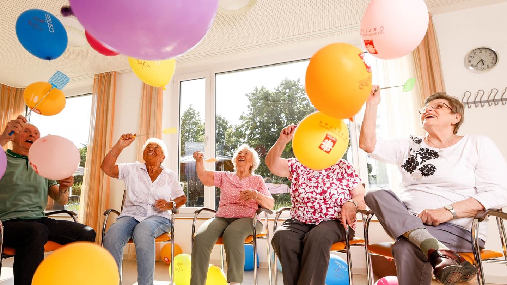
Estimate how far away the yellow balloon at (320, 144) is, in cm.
141.3
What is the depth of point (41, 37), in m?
1.657
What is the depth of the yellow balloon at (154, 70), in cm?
157.6
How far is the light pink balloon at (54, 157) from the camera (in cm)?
156.4
